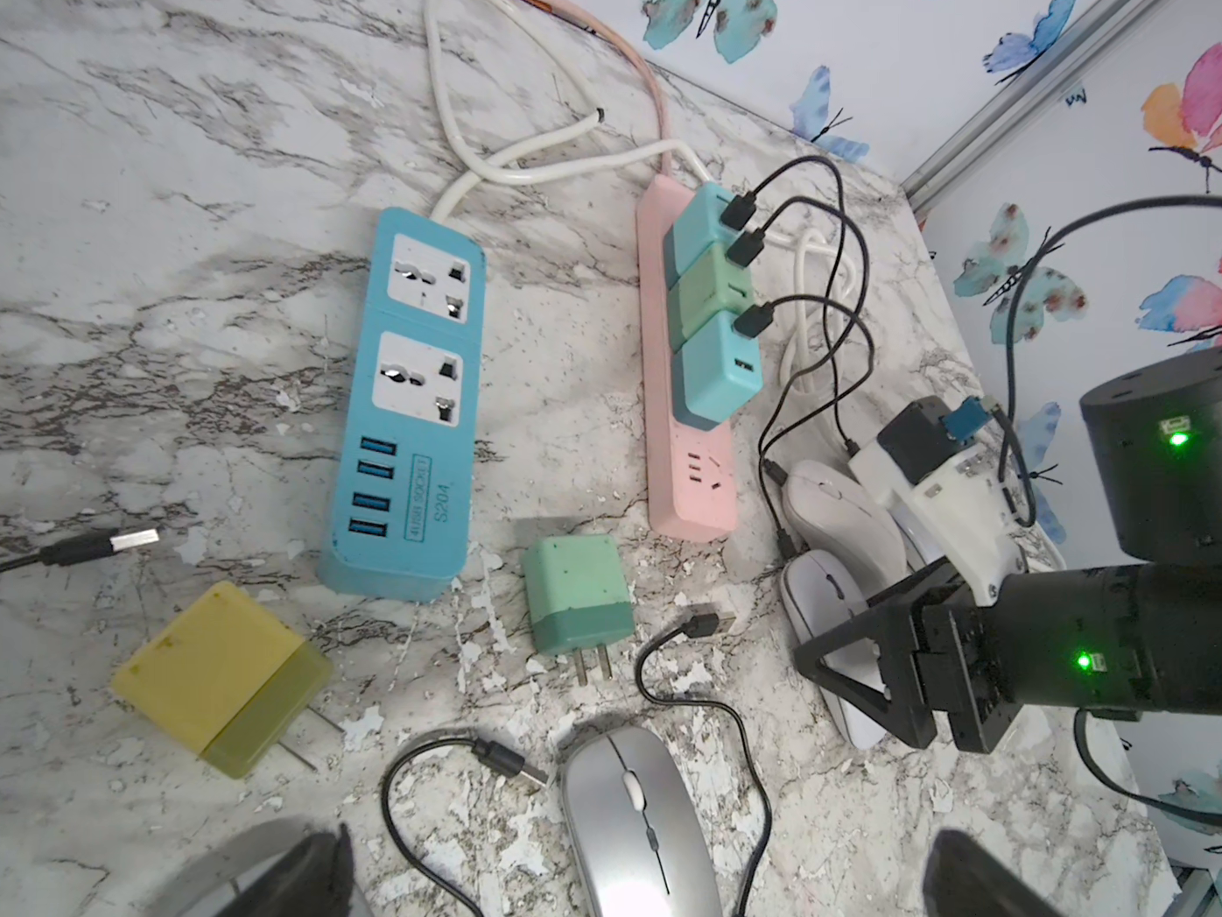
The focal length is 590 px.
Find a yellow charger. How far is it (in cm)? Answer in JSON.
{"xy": [224, 686], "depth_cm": 18.0}
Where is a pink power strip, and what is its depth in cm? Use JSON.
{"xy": [693, 496], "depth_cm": 31.1}
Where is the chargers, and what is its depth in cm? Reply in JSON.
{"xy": [716, 386], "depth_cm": 29.4}
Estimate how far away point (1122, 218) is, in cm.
58.3
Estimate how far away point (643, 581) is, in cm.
31.0
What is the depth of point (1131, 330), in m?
0.580
